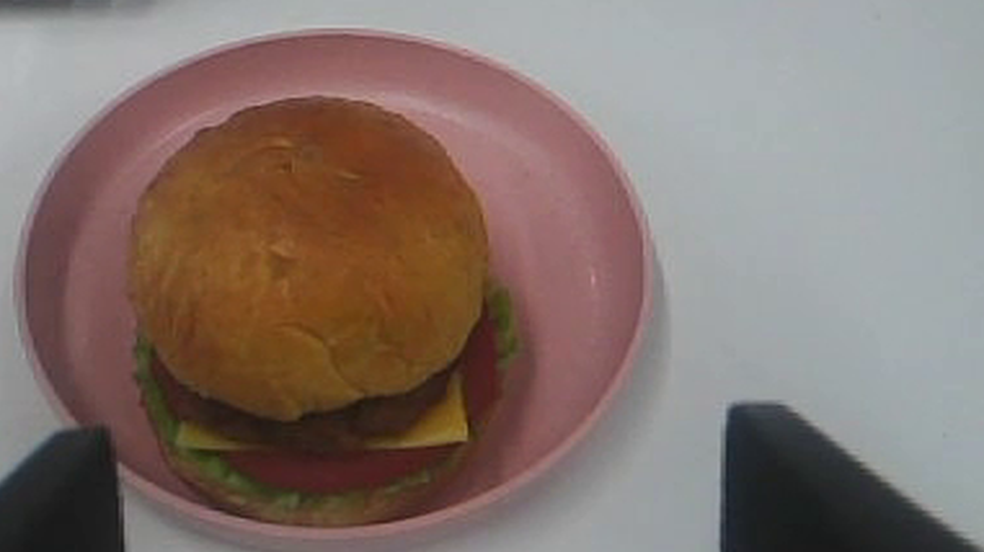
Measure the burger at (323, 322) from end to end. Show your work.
True size ≈ 12.1 cm
Opposite edges: (302, 98), (342, 524)
Size in pixels = sqrt((342 - 302)^2 + (524 - 98)^2) = 428 px
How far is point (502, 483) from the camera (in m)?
0.39
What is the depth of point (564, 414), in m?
0.40
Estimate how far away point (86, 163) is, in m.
0.45
